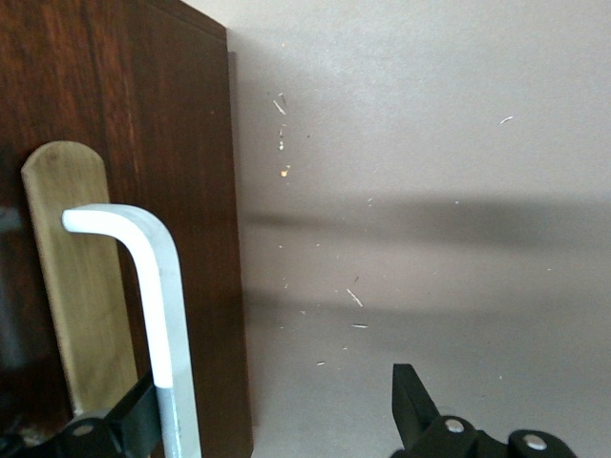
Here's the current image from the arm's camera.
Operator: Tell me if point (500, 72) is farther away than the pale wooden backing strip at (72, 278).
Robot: Yes
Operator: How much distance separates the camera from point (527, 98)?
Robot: 21.0 centimeters
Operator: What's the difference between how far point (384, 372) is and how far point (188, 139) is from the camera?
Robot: 7.7 centimeters
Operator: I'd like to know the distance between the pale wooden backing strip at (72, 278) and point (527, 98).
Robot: 24.1 centimeters
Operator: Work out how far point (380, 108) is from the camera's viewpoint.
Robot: 23.1 centimeters
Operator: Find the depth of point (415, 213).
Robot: 24.2 centimeters
